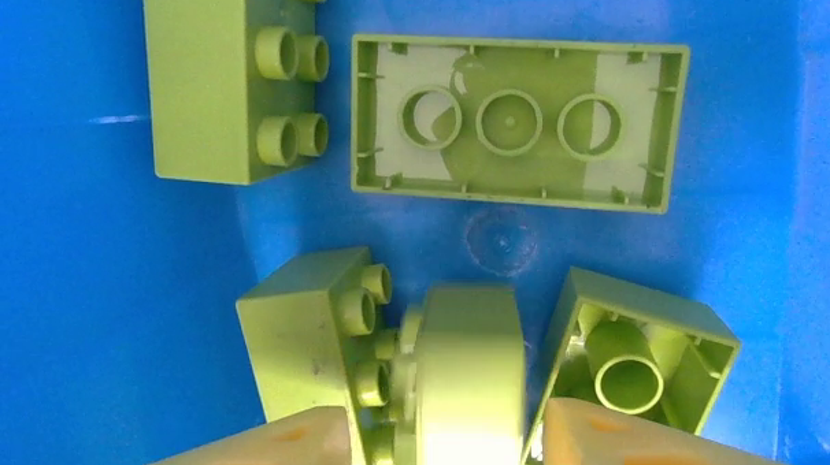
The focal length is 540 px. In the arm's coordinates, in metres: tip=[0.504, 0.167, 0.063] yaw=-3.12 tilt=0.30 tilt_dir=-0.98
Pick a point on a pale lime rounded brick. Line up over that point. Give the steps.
Pale lime rounded brick: pixel (466, 405)
Spot straight below the gripper: (447, 422)
Error right in the picture ≈ 0.003 m
Error up in the picture ≈ 0.003 m
Picture right, in the arm's axes = (cos(yaw), sin(yaw)) = (cos(-3.12), sin(-3.12)) = (-1.000, -0.022)
Picture up, in the arm's axes = (-sin(yaw), cos(yaw)) = (0.022, -1.000)
Move = error right · picture right + error up · picture up = 0.003 · (-1.000, -0.022) + 0.003 · (0.022, -1.000) = (-0.003, -0.003) m
Target = tip + move = (0.504, 0.167) + (-0.003, -0.003) = (0.501, 0.164) m
Length of the move = √((-0.003)² + (-0.003)²) = 0.004 m
Lined up already (within 0.02 m)? 0.004 < 0.02, so yes
